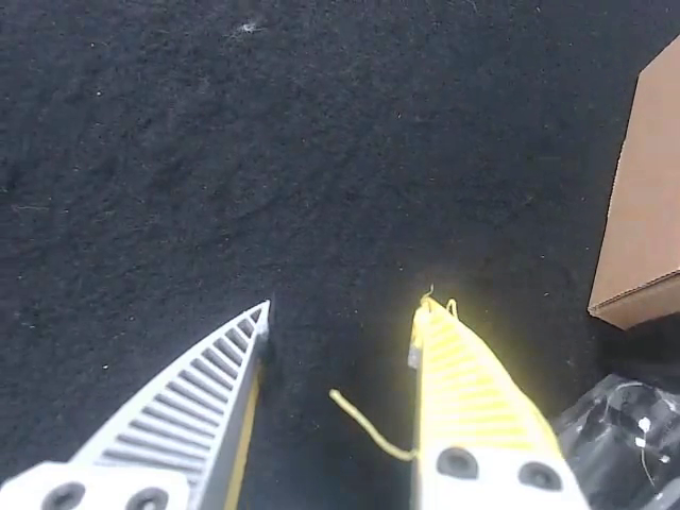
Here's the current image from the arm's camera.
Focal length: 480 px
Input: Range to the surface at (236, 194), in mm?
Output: 201 mm
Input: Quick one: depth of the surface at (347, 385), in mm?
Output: 178 mm
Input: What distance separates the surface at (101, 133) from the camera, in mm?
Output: 202 mm
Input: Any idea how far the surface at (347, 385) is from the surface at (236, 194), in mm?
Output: 89 mm
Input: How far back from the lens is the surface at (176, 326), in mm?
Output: 177 mm
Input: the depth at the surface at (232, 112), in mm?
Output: 217 mm
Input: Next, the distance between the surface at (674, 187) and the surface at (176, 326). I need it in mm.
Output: 201 mm
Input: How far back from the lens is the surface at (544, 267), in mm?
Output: 211 mm
